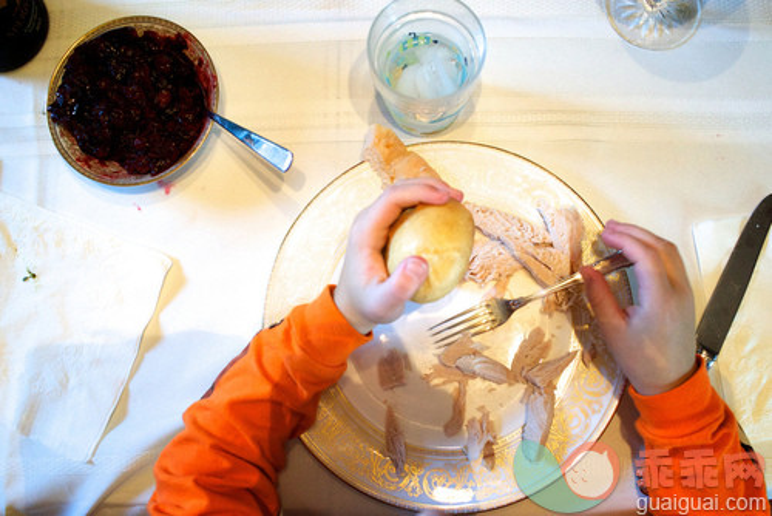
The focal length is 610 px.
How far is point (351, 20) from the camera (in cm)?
54.2
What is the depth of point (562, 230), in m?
0.480
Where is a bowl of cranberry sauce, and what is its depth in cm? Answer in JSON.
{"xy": [132, 101], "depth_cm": 48.4}
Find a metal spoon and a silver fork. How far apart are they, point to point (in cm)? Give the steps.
Metal spoon: at (258, 144), depth: about 49.8 cm
Silver fork: at (508, 308), depth: about 46.6 cm
Difference across the image: about 23.9 cm
Depth difference = 49.8 - 46.6 = 3.2 cm
Total distance = sqrt(difference across the image^2 + depth difference^2) = sqrt(23.9^2 + 3.2^2) = 24.1 cm
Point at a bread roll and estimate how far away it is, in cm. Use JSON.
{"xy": [433, 246], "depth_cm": 39.4}
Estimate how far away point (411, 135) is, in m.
0.524
